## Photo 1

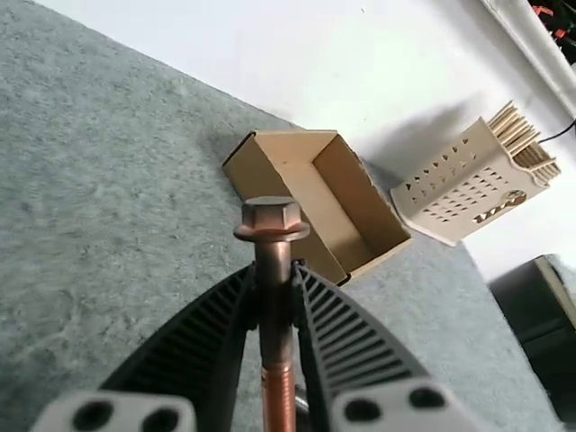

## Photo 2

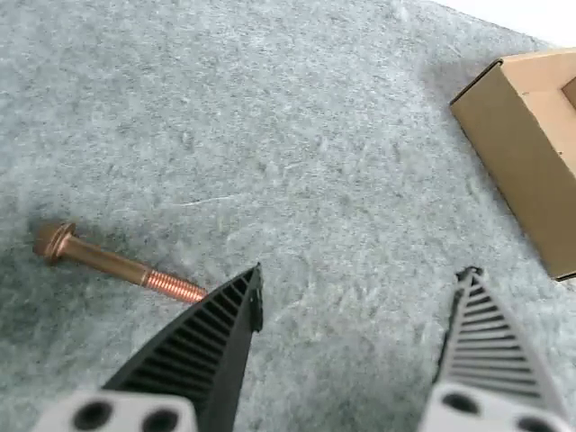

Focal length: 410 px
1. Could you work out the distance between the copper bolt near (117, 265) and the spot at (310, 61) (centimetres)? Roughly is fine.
19 centimetres
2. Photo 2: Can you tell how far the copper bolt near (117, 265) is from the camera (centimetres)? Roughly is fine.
18 centimetres
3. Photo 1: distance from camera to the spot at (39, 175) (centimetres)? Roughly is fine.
26 centimetres
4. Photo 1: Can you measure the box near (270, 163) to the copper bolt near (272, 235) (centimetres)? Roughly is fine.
23 centimetres
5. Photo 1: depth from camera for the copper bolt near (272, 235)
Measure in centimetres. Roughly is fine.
11 centimetres
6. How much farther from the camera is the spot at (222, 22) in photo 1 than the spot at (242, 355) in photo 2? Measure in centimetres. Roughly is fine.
30 centimetres
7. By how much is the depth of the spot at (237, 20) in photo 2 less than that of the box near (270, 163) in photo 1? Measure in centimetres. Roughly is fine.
6 centimetres
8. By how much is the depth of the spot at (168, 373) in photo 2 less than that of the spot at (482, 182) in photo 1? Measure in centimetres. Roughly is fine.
47 centimetres
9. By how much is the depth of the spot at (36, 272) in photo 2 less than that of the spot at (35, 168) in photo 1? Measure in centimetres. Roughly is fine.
8 centimetres
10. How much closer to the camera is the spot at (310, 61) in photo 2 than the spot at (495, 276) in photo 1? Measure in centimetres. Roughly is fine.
79 centimetres
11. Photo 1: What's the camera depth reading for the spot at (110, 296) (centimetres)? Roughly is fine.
24 centimetres
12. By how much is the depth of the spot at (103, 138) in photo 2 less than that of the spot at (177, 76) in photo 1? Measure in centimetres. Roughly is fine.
21 centimetres
